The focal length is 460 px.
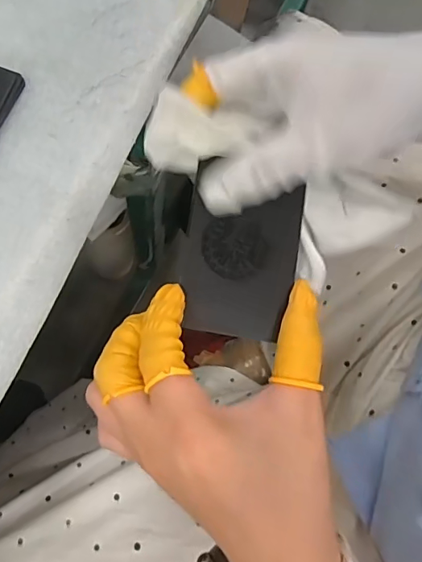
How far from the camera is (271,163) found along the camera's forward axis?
0.713 ft

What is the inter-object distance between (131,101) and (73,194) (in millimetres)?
72

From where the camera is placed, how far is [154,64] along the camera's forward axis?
28.8 cm

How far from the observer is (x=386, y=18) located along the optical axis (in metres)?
1.24

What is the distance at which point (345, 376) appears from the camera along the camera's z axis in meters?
0.39

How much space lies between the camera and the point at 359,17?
1.23 m

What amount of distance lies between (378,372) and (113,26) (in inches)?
12.15

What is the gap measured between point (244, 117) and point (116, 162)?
0.10 metres

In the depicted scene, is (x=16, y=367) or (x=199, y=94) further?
(x=16, y=367)

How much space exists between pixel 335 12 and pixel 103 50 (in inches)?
45.31

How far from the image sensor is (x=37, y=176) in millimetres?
264

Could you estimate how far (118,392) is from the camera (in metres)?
0.20

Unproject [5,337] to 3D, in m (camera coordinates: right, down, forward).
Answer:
(-0.117, 0.032, 0.251)

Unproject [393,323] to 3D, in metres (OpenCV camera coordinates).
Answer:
(0.142, 0.031, 0.408)

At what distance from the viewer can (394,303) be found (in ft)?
1.39

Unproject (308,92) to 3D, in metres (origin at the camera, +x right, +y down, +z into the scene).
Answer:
(0.041, -0.081, 0.200)

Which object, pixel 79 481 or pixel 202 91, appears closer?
pixel 202 91

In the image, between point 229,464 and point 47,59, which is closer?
point 229,464

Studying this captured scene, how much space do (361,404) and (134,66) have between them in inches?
11.15

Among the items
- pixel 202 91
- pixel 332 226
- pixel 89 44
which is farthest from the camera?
pixel 89 44

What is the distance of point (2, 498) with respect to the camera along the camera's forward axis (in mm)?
394

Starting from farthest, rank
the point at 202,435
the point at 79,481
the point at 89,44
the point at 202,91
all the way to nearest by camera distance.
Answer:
the point at 79,481, the point at 89,44, the point at 202,91, the point at 202,435

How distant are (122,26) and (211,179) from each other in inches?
5.91
